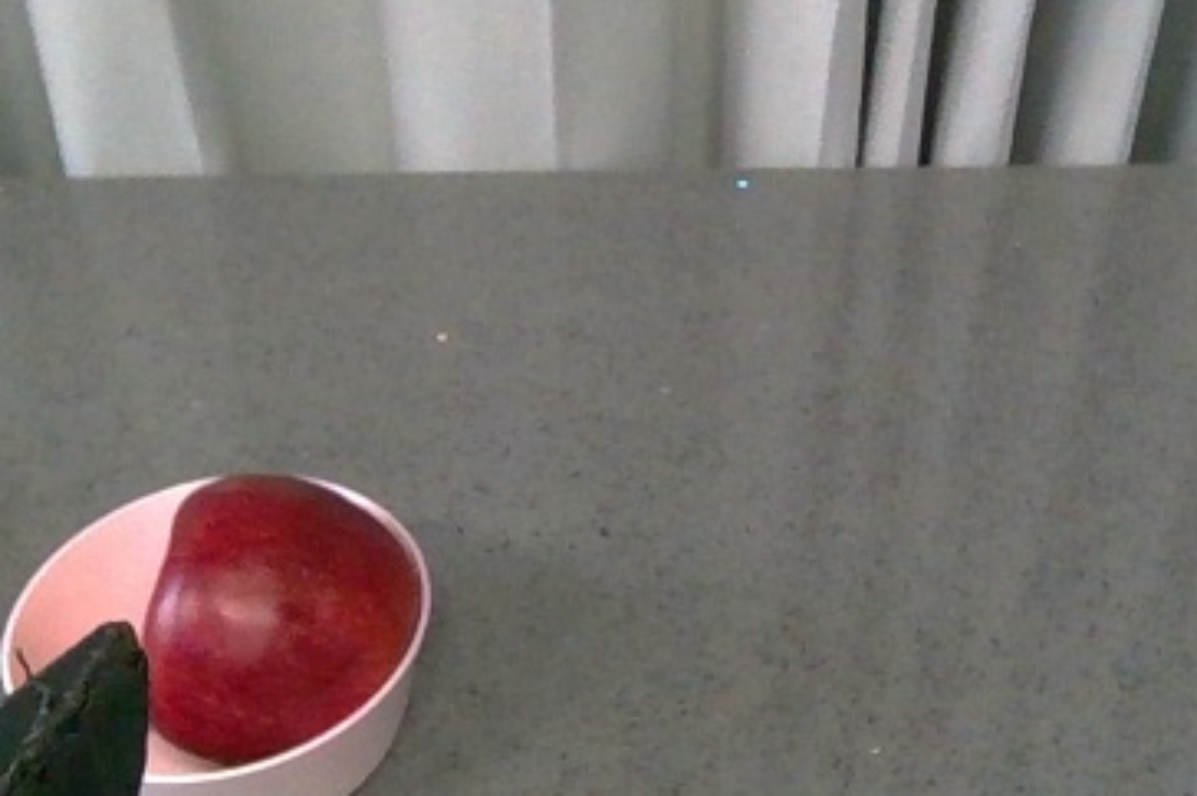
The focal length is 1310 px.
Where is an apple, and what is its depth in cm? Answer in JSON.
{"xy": [284, 606], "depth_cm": 35.0}
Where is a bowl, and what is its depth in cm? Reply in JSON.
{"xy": [100, 573], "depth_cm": 41.6}
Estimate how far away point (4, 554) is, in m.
0.466
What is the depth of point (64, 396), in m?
0.553
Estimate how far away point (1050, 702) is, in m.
0.406
